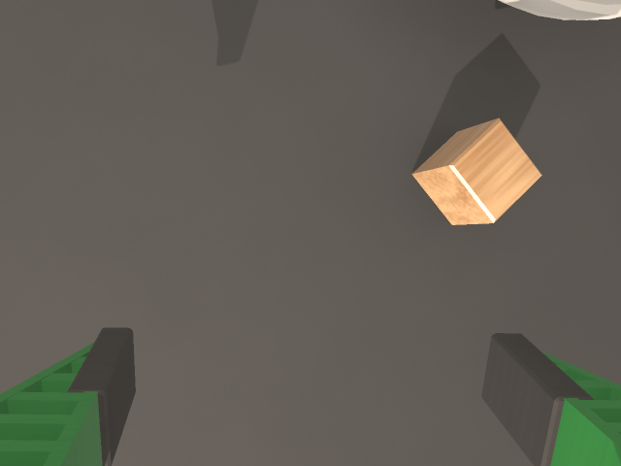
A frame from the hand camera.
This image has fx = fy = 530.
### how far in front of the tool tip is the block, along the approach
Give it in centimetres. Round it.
Approximately 7 centimeters

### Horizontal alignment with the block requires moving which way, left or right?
Right

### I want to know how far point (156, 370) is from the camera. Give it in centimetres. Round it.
Approximately 17 centimeters

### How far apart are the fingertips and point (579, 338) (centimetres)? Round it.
Approximately 15 centimeters

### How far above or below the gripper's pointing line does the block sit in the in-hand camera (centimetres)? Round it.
Up by 3 centimeters

